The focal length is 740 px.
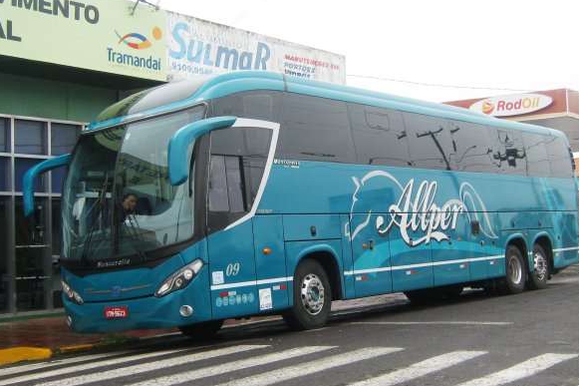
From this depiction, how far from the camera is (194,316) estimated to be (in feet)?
31.8

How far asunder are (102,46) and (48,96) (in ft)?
5.96

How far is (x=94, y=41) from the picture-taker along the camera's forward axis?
1604 centimetres

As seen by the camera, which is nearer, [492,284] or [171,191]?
[171,191]

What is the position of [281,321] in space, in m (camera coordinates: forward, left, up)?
(14.21, 0.15, -2.47)

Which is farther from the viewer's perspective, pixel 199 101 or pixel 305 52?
pixel 305 52

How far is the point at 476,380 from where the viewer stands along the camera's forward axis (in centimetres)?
681

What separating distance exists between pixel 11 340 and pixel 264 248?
4990mm

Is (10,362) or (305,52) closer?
(10,362)

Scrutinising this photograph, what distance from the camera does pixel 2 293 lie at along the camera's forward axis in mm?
15924

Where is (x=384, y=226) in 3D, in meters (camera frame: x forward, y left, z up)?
(13.16, -1.69, -0.60)

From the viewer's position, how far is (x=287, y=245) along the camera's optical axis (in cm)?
1114

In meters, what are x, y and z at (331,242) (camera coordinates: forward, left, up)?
(11.94, -0.68, -0.81)

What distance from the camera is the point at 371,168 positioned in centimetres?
1299

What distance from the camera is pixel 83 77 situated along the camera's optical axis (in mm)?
16831

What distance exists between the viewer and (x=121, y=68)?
1655cm

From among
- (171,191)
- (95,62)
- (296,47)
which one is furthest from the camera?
(296,47)

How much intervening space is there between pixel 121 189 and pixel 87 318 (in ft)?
6.24

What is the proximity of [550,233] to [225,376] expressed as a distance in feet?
42.2

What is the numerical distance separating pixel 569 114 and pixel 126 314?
2441 cm

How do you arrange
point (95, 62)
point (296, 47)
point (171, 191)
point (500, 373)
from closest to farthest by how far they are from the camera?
point (500, 373) < point (171, 191) < point (95, 62) < point (296, 47)

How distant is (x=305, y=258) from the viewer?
11.6 meters

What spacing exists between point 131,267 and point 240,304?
1.60 meters
